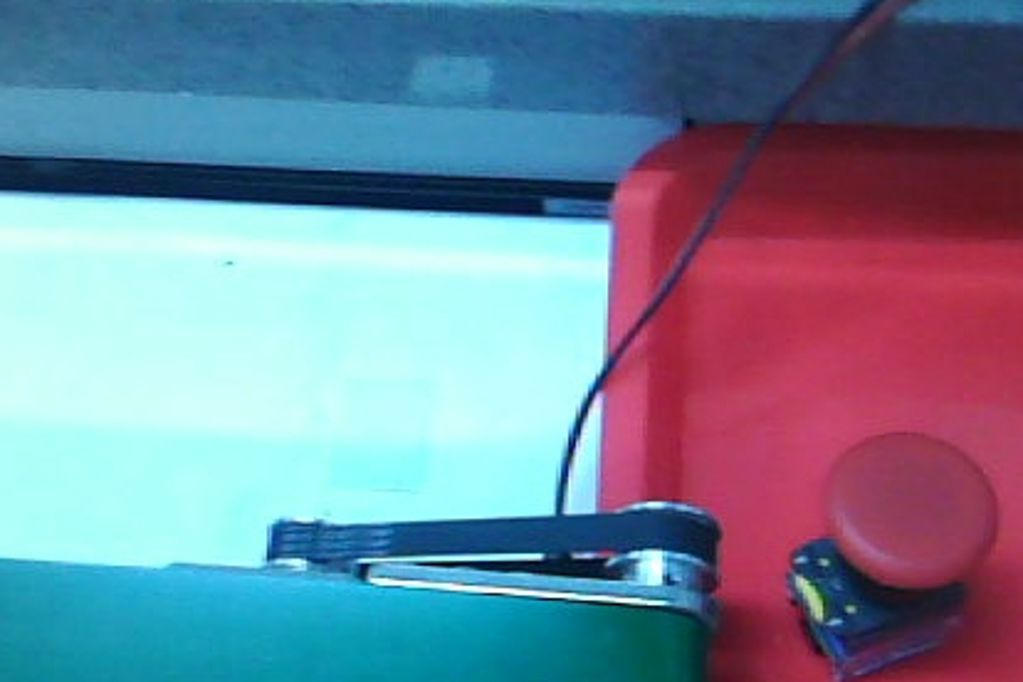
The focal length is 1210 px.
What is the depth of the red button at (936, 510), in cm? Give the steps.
Actual size ≈ 3.6 cm
Edges: (829, 510), (997, 510)
Apparent size = 997 − 829 = 168 px
Distance = focal length × actual size ÷ apparent size = 1210 × 3.6 ÷ 168 = 25.9 cm
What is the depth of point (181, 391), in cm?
39.2
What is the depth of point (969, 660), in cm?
32.8
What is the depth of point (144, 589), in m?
0.282
